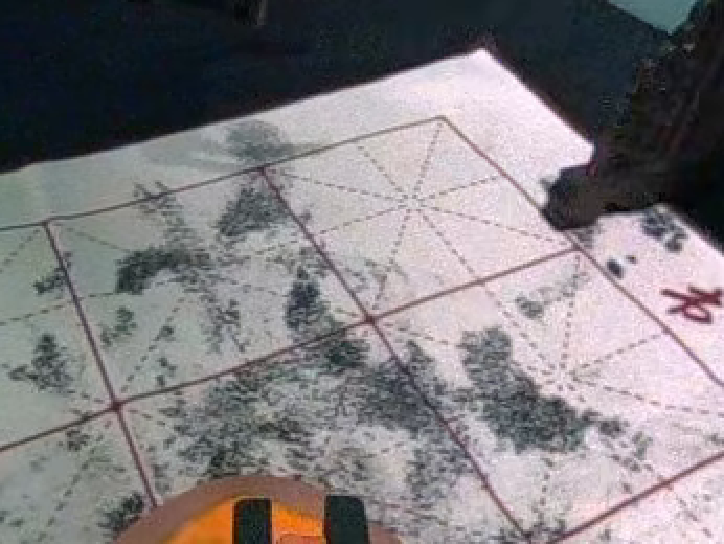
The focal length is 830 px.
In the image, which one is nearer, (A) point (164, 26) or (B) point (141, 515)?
(B) point (141, 515)

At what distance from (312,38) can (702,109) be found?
0.21 meters

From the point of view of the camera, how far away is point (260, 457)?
26.6 cm

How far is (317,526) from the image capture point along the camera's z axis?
0.23 metres

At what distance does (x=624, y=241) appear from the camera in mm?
354

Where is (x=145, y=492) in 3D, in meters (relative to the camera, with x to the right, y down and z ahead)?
(-0.068, 0.069, 0.252)

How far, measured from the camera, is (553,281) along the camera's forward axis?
0.34 m

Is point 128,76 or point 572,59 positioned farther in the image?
point 572,59

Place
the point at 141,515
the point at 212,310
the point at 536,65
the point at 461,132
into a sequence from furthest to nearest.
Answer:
the point at 536,65
the point at 461,132
the point at 212,310
the point at 141,515

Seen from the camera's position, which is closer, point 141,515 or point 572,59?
point 141,515

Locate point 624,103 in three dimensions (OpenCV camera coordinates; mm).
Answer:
(99, -65, 328)

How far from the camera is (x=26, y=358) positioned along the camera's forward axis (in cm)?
28.2

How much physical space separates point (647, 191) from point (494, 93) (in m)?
0.10

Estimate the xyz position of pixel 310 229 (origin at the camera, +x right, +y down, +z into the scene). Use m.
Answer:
(-0.022, -0.018, 0.343)

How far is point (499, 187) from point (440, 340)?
0.313ft

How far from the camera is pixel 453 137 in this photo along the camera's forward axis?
0.40 metres

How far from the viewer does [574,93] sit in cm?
43.1

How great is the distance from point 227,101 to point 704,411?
0.25 meters

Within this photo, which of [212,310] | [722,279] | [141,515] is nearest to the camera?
[141,515]

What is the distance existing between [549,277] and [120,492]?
0.601 feet

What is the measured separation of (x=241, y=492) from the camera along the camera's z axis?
24.1cm

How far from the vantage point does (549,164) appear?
1.269 ft

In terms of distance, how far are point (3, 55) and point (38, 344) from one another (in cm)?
20.2
